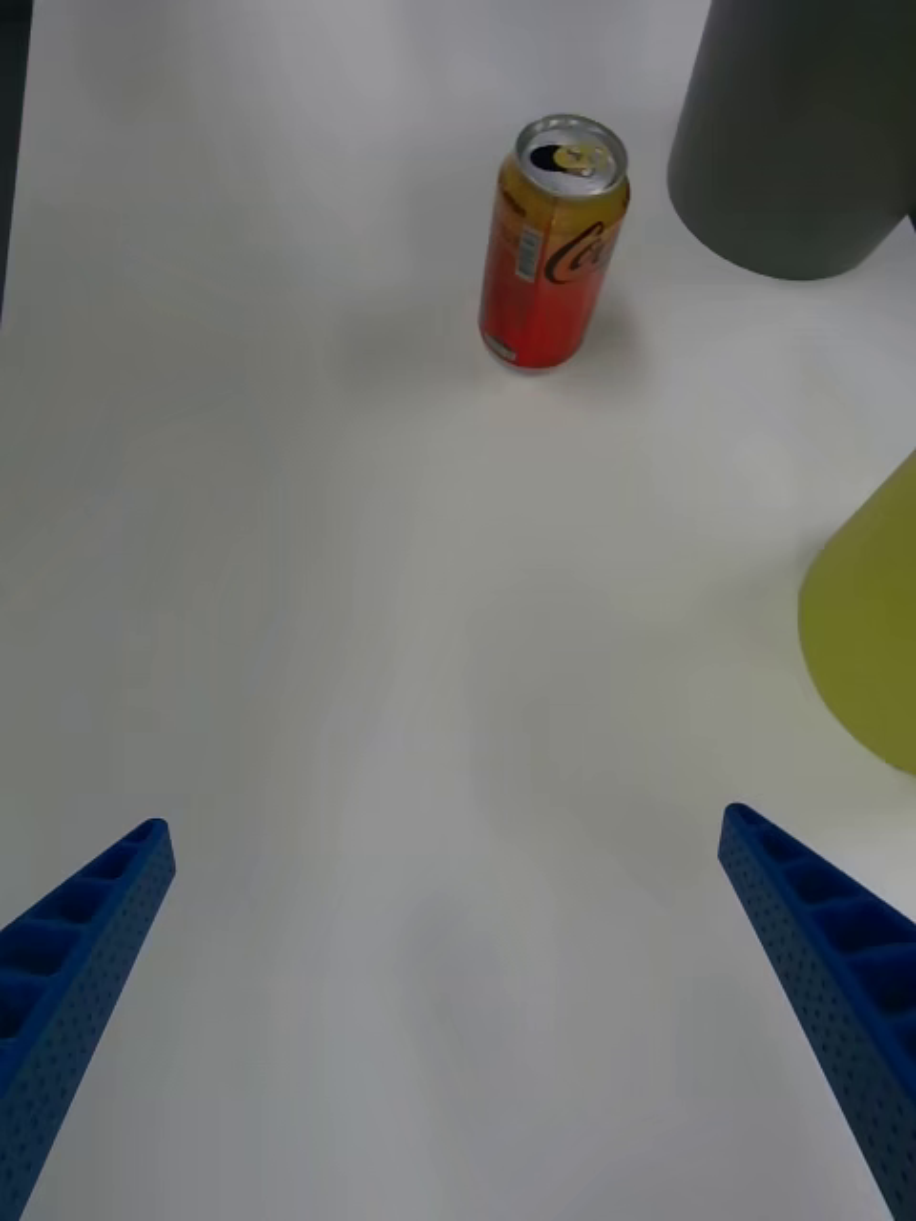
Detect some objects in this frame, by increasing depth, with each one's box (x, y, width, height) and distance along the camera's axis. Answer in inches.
- red soda can: [479, 114, 151, 256]; 13.5 in
- yellow cup: [800, 450, 116, 325]; 13.9 in
- dark gray cylindrical container: [668, 0, 248, 279]; 16.4 in

